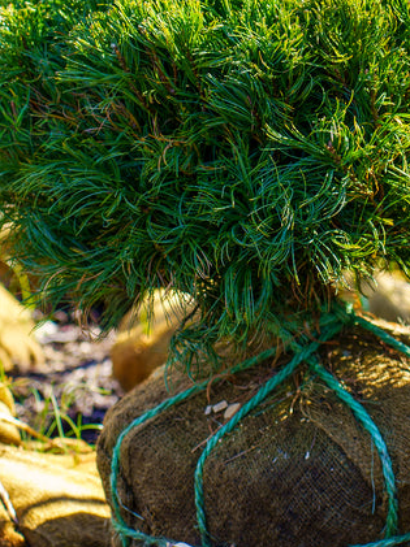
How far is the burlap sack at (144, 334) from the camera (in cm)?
274.4
